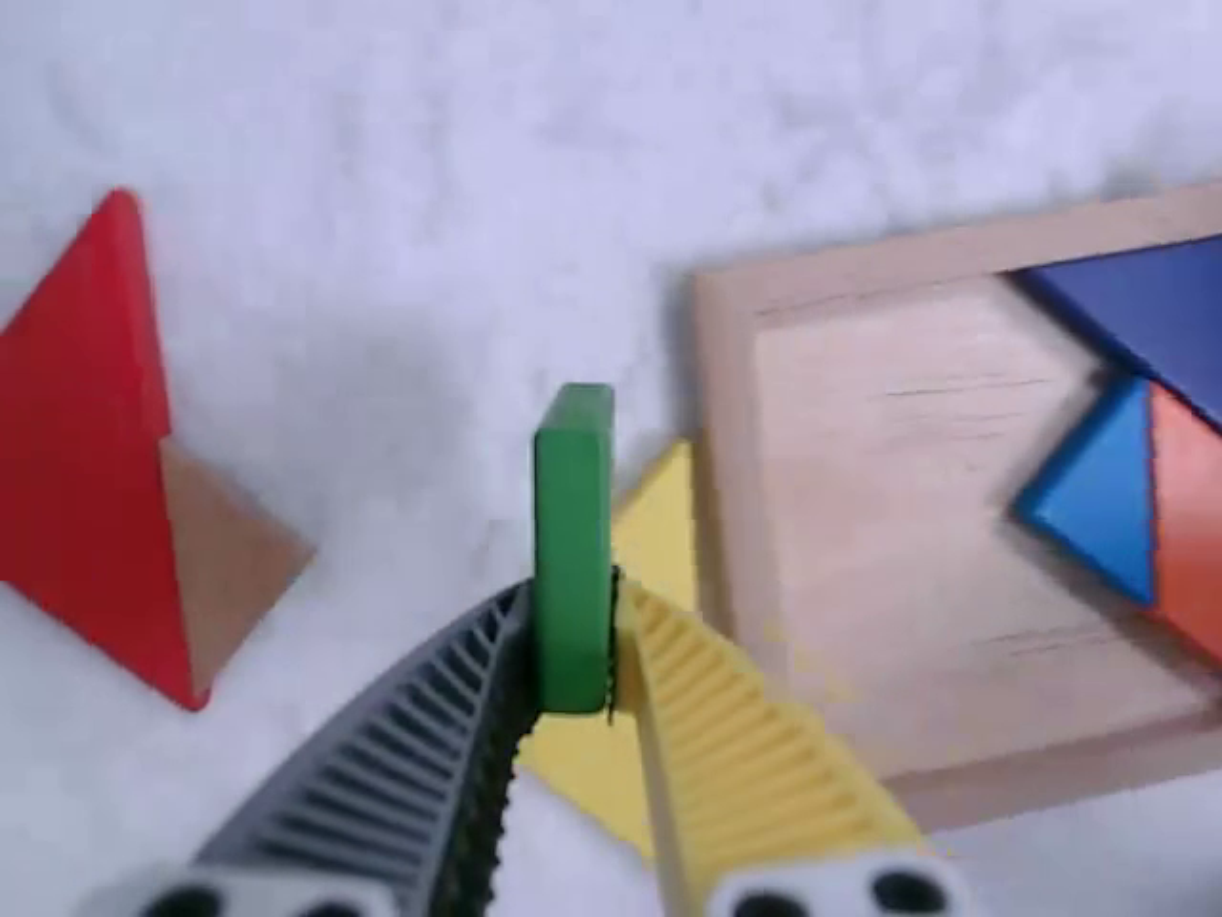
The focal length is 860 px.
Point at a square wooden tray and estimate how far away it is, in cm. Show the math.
Location: (736, 518)
Edge pixels: (955, 228), (1000, 814)
Apparent size = sqrt((1000 - 955)**2 + (814 - 228)**2) = 588 px
Physical size ~ 11.8 cm
Distance from the camera = focal length * physical size / apparent size = 860 * 11.8 / 588 = 17.3 cm
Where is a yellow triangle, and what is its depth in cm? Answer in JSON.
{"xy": [659, 545], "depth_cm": 16.4}
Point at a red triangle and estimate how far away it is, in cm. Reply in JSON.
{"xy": [96, 409], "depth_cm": 15.1}
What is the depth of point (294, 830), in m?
0.082
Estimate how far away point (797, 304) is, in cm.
15.8
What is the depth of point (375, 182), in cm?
15.8
